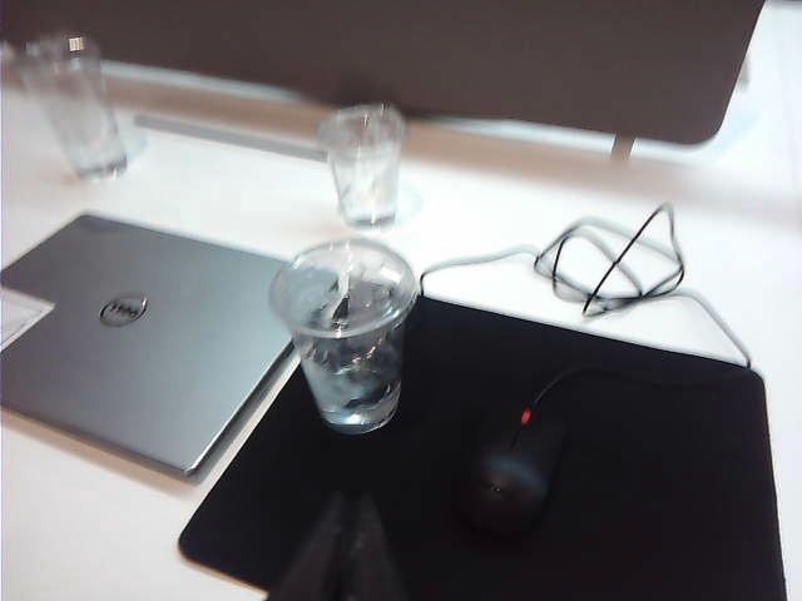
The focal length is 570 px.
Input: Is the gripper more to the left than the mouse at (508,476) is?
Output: yes
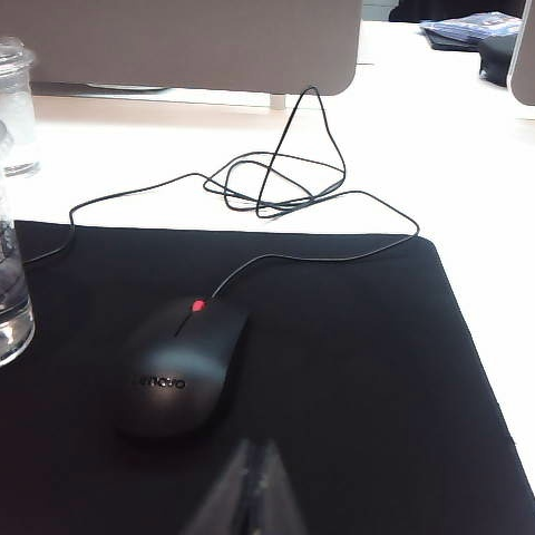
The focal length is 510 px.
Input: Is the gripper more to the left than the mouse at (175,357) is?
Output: no
